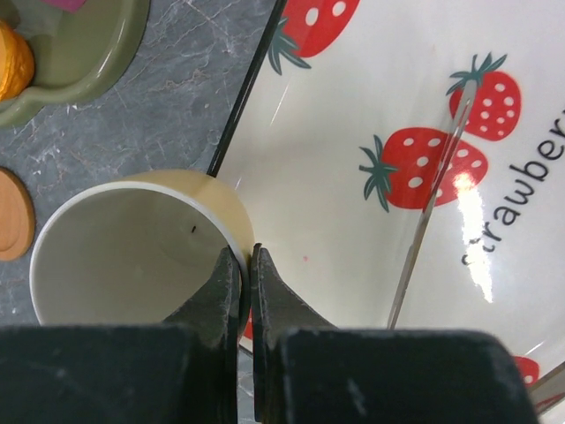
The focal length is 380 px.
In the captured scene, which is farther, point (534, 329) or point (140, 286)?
point (534, 329)

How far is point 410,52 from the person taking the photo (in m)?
0.212

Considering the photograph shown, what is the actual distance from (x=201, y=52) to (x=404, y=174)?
153 millimetres

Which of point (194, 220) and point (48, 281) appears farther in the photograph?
point (194, 220)

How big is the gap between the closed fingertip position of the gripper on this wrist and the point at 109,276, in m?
0.068

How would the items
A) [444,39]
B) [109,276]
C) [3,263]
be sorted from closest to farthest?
[109,276] < [444,39] < [3,263]

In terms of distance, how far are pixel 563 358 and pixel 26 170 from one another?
1.340ft

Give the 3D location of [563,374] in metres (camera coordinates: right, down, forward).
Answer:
(0.150, 0.087, 0.216)

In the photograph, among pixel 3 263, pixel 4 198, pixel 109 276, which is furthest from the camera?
pixel 3 263

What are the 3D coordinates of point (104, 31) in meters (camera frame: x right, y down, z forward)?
(-0.129, -0.131, 0.266)

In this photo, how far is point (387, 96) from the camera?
0.219 m

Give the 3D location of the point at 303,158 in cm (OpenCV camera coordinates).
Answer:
(1.2, -3.3, 23.9)

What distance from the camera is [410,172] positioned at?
0.221 m

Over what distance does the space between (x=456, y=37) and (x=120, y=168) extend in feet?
0.783

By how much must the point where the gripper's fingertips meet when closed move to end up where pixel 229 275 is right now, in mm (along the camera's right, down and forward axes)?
(-1, 1, -39)

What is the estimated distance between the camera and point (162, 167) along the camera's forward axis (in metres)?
0.275

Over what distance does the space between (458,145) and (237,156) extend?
5.15 inches

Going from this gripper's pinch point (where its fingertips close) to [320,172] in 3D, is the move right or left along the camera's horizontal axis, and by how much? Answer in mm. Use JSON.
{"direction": "right", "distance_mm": 37}

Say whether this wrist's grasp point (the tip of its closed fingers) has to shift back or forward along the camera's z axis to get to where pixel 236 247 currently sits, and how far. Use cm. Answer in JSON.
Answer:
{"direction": "back", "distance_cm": 2.5}

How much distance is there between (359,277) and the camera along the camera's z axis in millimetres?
240

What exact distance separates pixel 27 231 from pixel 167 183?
10.77 inches

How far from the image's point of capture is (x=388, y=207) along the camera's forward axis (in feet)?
0.749

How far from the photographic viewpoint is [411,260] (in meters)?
0.229

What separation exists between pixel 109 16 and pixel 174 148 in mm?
106

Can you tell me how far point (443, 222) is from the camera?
22.0cm

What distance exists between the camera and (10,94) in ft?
0.906

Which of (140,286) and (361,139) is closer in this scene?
(140,286)
